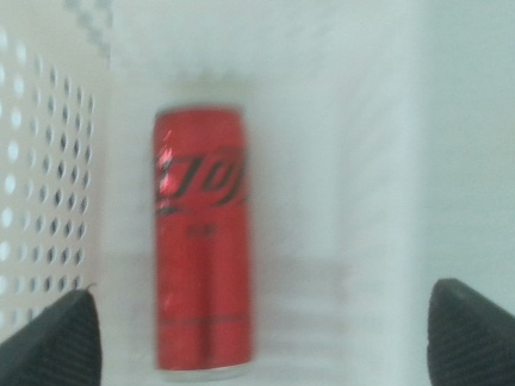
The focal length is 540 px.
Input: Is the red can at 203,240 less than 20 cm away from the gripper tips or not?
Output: Yep.
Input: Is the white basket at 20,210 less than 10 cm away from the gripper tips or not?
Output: Nope.
